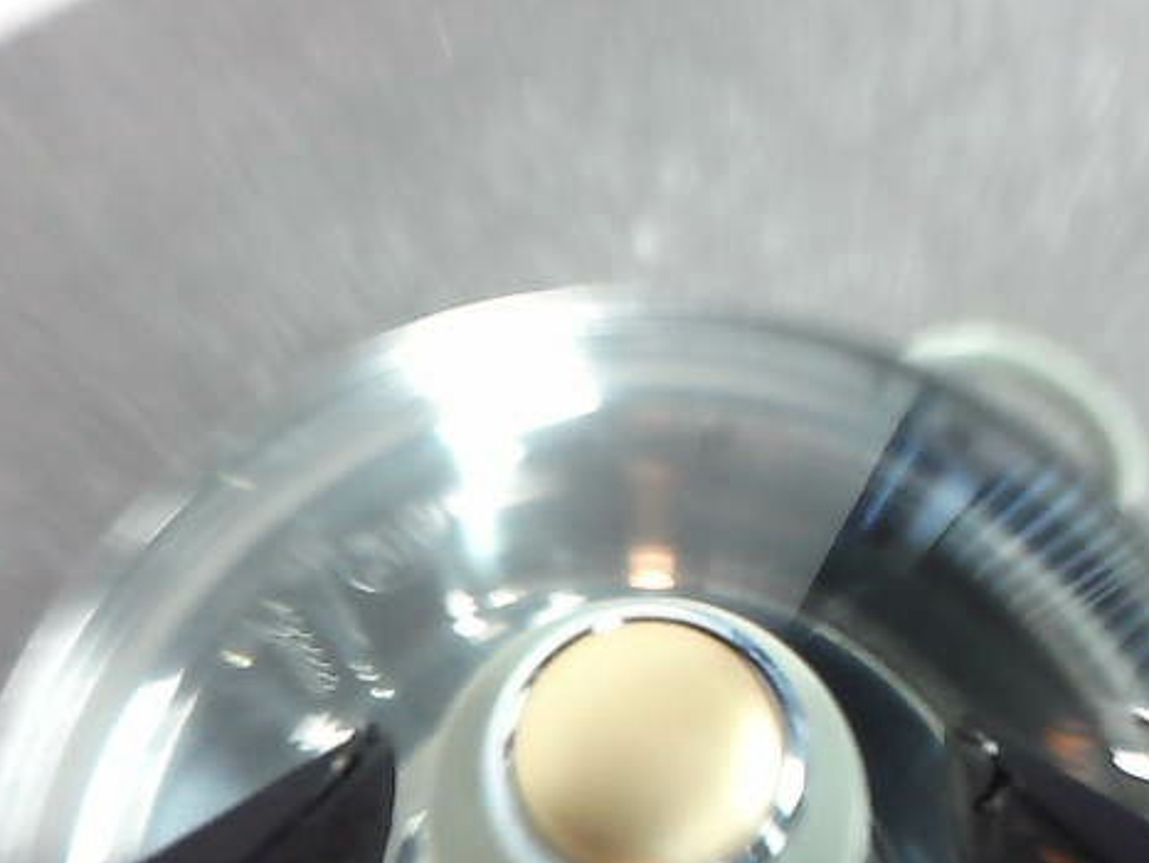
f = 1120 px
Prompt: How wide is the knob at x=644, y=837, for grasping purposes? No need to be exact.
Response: Somewhere near 0.04 m.

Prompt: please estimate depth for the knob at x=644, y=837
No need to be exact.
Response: Around 0.15 m.

